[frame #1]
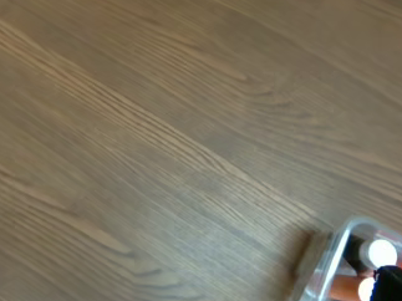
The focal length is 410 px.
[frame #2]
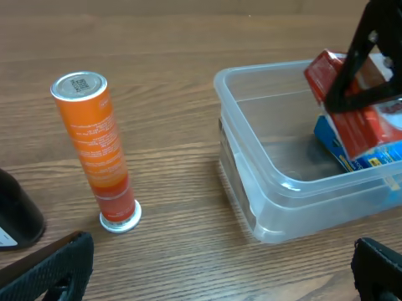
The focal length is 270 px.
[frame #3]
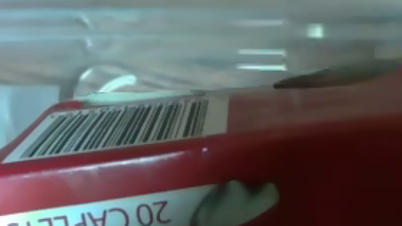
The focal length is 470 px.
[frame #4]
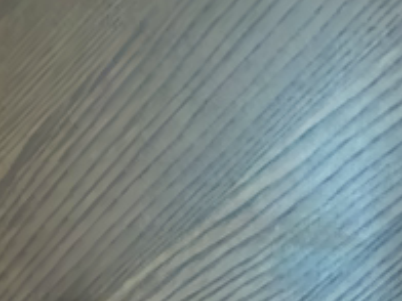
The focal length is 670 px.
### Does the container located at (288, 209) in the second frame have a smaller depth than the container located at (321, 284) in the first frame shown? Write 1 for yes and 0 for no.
1

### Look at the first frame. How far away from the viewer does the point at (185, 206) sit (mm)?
518 mm

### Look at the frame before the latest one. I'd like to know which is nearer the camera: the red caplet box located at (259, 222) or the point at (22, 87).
The red caplet box located at (259, 222)

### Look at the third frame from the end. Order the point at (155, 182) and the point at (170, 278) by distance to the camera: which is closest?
The point at (170, 278)

